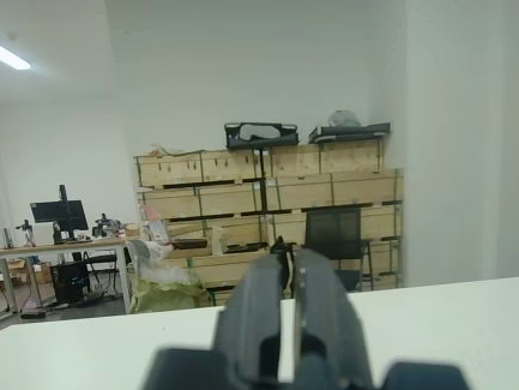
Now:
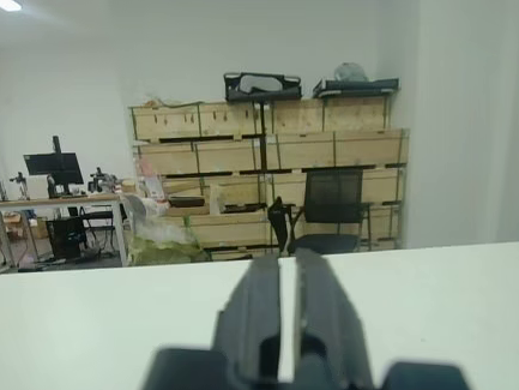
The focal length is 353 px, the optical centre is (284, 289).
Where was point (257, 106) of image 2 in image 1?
[256, 152]
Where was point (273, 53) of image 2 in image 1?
[270, 104]
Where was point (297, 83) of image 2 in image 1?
[294, 130]
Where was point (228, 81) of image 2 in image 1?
[228, 130]
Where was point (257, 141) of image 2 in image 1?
[257, 184]
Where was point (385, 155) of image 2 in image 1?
[381, 193]
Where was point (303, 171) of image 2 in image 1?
[303, 210]
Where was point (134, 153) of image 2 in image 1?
[139, 199]
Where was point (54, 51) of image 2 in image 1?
[62, 106]
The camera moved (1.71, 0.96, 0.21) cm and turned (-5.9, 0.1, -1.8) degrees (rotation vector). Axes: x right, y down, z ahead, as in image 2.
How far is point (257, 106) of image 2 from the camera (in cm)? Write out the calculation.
In image 1: (256, 152)
Lens distortion: small
Without the rotation = (256, 152) rotated by (5.9, -0.1, 1.8) degrees = (259, 107)
Parallax in x = 259 - 257 = 2 px, too small to triangulate
Depth: about 257.7 cm
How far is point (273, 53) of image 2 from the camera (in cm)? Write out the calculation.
In image 1: (270, 104)
Lens distortion: small
Without the rotation = (270, 104) rotated by (5.9, -0.1, 1.8) degrees = (275, 54)
Parallax in x = 275 - 273 = 2 px, too small to triangulate
Depth: about 290.6 cm
